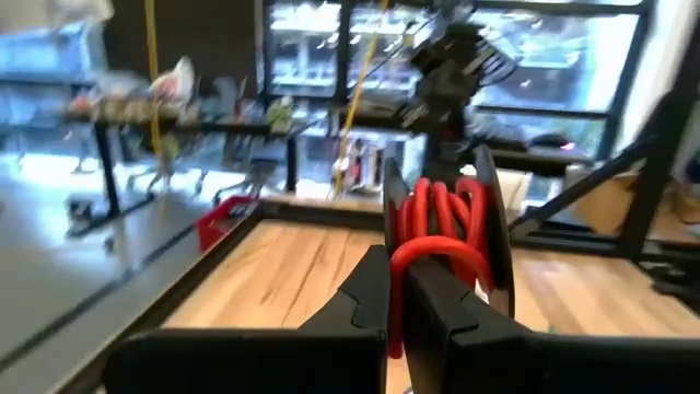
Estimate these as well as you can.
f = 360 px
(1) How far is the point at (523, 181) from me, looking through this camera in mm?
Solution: From the lens, the point at (523, 181) is about 1002 millimetres away.
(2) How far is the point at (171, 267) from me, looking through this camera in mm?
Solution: From the lens, the point at (171, 267) is about 2092 millimetres away.
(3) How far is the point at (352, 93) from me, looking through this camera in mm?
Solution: From the lens, the point at (352, 93) is about 1129 millimetres away.
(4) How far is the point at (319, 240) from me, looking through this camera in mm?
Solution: From the lens, the point at (319, 240) is about 675 millimetres away.
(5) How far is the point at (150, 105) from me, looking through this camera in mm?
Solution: From the lens, the point at (150, 105) is about 2079 millimetres away.
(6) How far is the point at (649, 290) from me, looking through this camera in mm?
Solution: From the lens, the point at (649, 290) is about 566 millimetres away.
